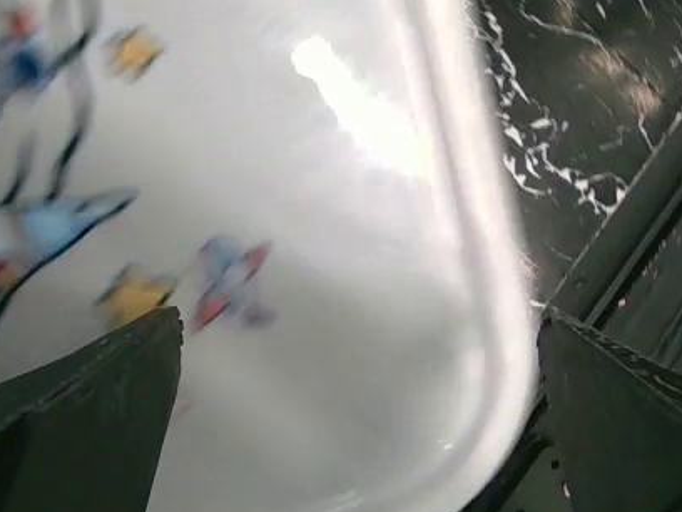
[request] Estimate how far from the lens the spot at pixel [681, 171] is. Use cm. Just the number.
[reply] 43.4
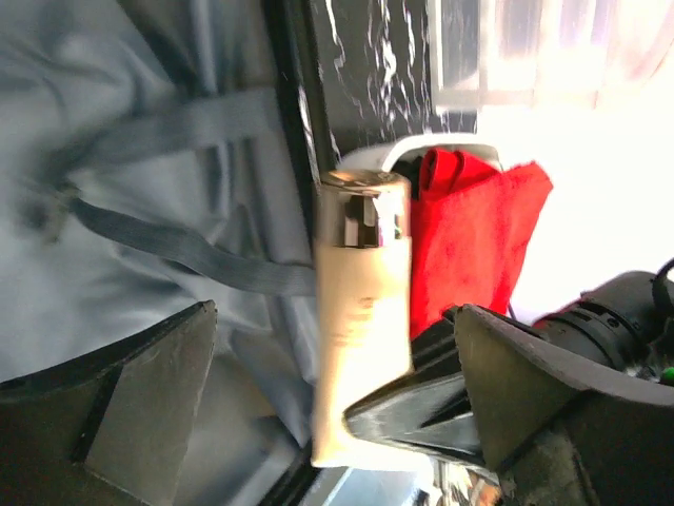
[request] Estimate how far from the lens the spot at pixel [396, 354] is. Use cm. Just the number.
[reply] 18.2
